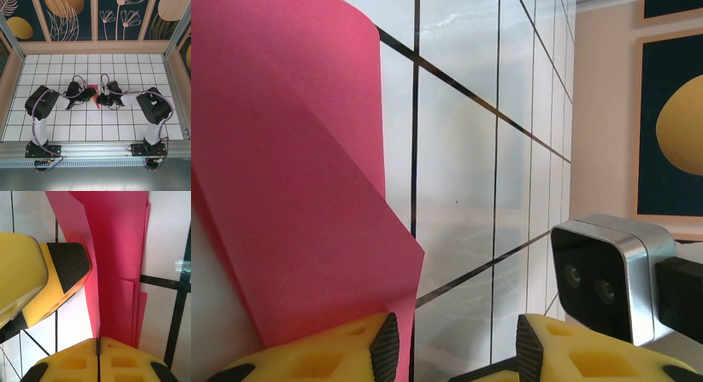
up/down move to align with the pink paper at x=291, y=170 (tool frame): 4cm up
the pink paper at x=291, y=170 left or right of hand: Left
